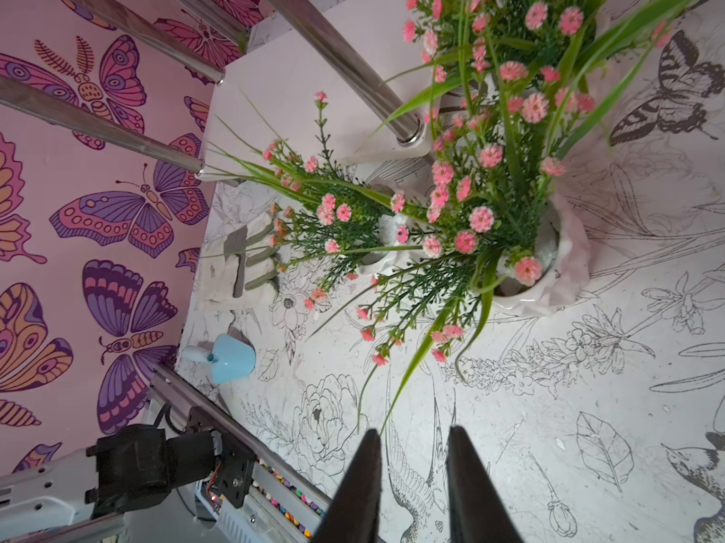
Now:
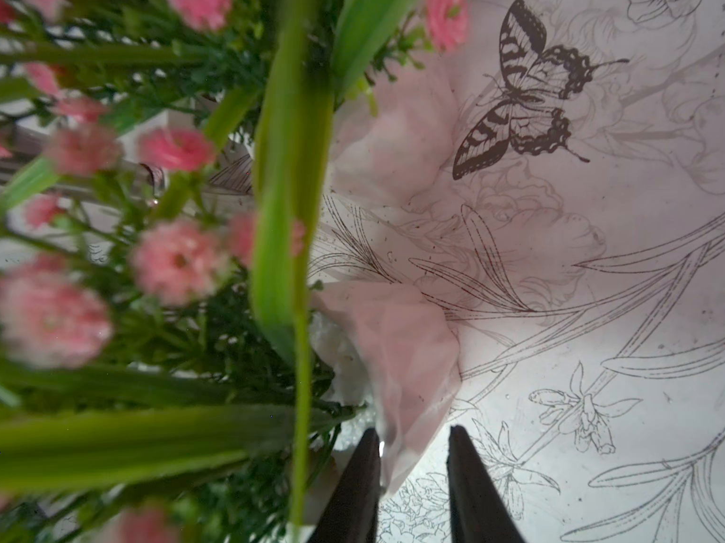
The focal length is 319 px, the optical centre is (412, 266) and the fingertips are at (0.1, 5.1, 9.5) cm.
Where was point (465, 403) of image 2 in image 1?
[590, 293]
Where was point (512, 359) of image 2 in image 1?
[632, 267]
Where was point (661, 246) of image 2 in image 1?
out of view
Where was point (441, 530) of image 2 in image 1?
[555, 377]
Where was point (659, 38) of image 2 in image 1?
out of view
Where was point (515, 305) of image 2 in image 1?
[641, 231]
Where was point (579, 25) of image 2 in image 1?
out of view
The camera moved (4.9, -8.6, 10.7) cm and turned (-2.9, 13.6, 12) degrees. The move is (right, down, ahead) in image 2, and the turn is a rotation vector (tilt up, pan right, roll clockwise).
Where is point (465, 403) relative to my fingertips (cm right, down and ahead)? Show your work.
In image 1: (590, 293)
Lens distortion: small
With the camera's turn undone = (590, 293) rotated by (2.9, -13.6, -12) degrees = (501, 248)
Disparity in y = 248 − 403 = -155 px
Pixels from centre = 248 − 266 = -18 px
Depth = (focal length × move down − pixels from centre × move ahead) / disparity = (319 × (-8.6) − (-18) × 10.7) / (-155) = (-2743.4 − (-192.6)) / (-155) = -2550.8 / (-155) = 16.5 cm
Right of the camera ≈ 2.8 cm
Down from the camera ≈ 6.6 cm
Offset = (right, down, depth) − fingertips = (2.8, 6.6, 16.5) − (0.1, 5.1, 9.5) = (2.7, 1.5, 7.0) cm
Would the fingertips close on that exact spot? no
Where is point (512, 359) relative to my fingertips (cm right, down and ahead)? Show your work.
In image 1: (632, 267)
Lens distortion: small
With the camera's turn undone = (632, 267) rotated by (2.9, -13.6, -12) degrees = (530, 218)
Disparity in y = 218 − 359 = -141 px
Pixels from centre = 218 − 266 = -48 px
Depth = (focal length × move down − pixels from centre × move ahead) / disparity = (319 × (-8.6) − (-48) × 10.7) / (-141) = (-2743.4 − (-513.6)) / (-141) = -2229.8 / (-141) = 15.8 cm
Right of the camera ≈ 5.0 cm
Down from the camera ≈ 4.3 cm
Offset = (right, down, depth) − fingertips = (5.0, 4.3, 15.8) − (0.1, 5.1, 9.5) = (4.9, -0.8, 6.3) cm
Would the fingertips close on that exact spot? no
